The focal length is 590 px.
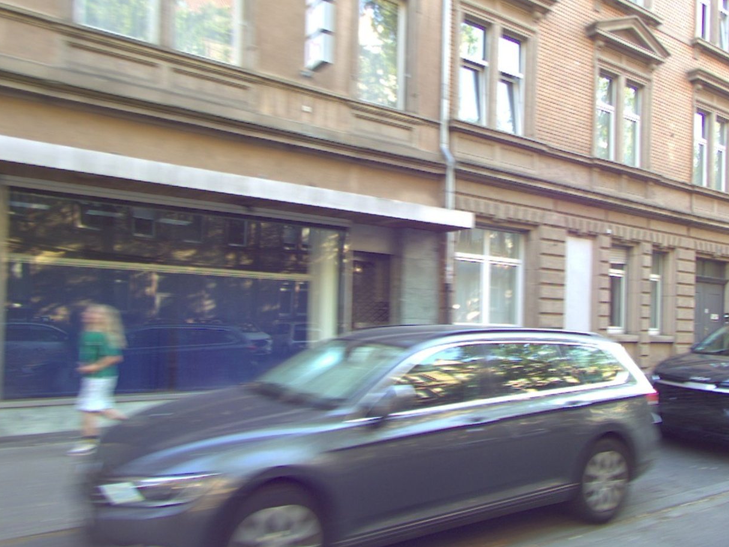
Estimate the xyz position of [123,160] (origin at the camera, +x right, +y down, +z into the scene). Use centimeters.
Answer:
(-283, -127, 702)

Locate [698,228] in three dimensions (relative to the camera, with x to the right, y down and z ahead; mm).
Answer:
(8633, -1116, 15411)

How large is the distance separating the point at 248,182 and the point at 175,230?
17.8ft

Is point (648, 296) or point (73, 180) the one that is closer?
point (73, 180)

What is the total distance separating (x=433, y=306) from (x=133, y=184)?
536cm

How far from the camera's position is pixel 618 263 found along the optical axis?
14203 millimetres

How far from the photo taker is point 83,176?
7299 millimetres

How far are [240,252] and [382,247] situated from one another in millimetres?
6126

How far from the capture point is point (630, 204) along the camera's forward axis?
1370 cm

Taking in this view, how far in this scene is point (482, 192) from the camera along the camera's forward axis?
36.8 ft

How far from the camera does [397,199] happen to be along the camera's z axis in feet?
30.0

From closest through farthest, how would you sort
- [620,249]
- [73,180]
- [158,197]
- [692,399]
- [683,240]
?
[692,399]
[73,180]
[158,197]
[620,249]
[683,240]

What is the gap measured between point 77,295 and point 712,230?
605 inches

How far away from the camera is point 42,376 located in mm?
7644

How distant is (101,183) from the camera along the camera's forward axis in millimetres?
7520

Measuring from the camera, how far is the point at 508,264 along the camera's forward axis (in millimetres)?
12444

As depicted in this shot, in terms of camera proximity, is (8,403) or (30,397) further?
(30,397)

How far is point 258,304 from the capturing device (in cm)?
937

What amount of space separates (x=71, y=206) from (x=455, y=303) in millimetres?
7374

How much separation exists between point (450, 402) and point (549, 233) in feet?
29.9

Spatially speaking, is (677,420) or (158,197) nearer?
(677,420)

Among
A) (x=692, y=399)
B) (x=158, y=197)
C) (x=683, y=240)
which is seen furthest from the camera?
(x=683, y=240)

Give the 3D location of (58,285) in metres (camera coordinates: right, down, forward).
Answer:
(-4.06, 0.16, 7.82)
